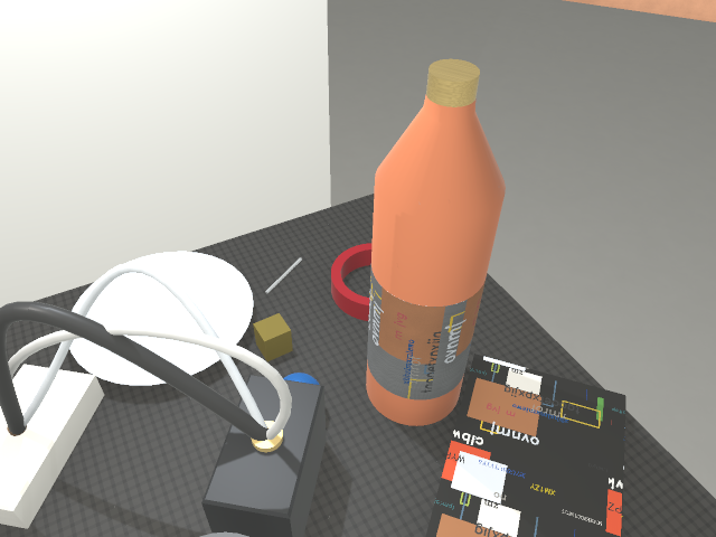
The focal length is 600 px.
Query: How much distance lies between pixel (250,356) and the bottle seen at (431,251), point to point in cm? Number only.
Result: 13.3
Query: How far does the camera sit from the block seen at (273,337) in cm? Number only.
Result: 56.5
Query: How far off is the plate seen at (161,308) from the block seen at (273,337) in cm? Number only.
Result: 14.1
Query: How do pixel (49,354) and pixel (250,356) compare, which is closer to the camera?
Result: pixel (250,356)
Query: Less than 100 centimeters between the lens and the plate seen at (161,308)?
Result: yes
Query: What is the depth separation between the bottle seen at (431,251) and pixel (162,260), the farther of the two in cm? Number only.
Result: 26.9
Query: Please tell me the depth of pixel (659,203) as seen from the camera. Answer in cm. Number only.
Result: 190.7
Query: Estimate the camera's range to pixel (274,426). Answer in cm. Number only.
Result: 41.1
